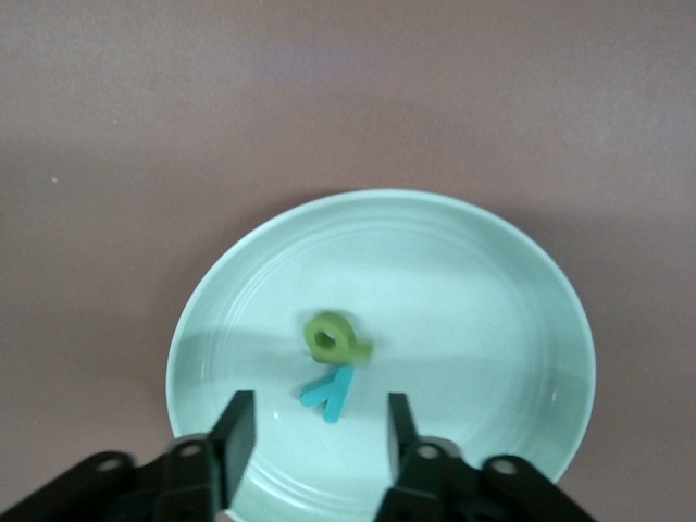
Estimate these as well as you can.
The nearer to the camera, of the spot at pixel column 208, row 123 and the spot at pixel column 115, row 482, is the spot at pixel column 115, row 482.
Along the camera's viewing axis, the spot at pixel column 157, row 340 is 21.3 cm out.
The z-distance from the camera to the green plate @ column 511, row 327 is 20.5 cm.
